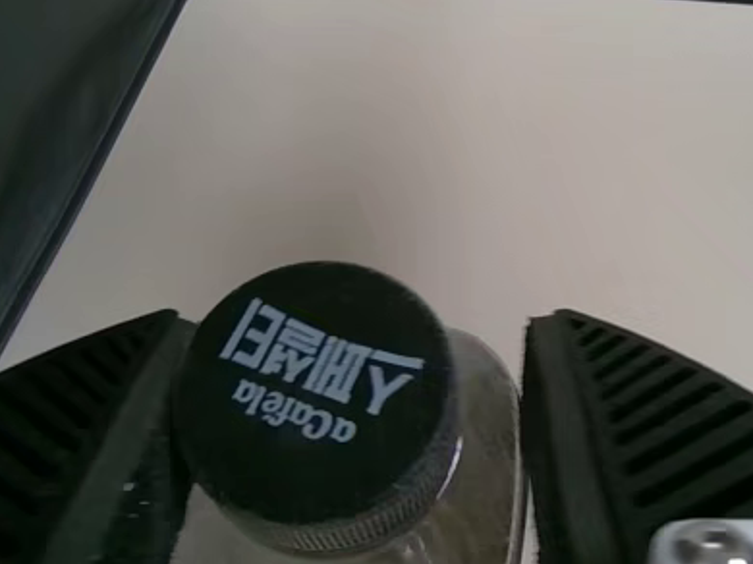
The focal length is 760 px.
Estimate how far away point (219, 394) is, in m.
0.102
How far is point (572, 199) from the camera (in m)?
0.307
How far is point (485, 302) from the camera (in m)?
0.287
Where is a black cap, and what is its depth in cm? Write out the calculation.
Location: (315, 408)
Edges: (308, 263), (319, 551)
Apparent size = sqrt((319 - 308)**2 + (551 - 263)**2) = 288 px
Actual size ~ 4.0 cm
Depth = focal length * actual size / apparent size = 760 * 4.0 / 288 = 10.6 cm
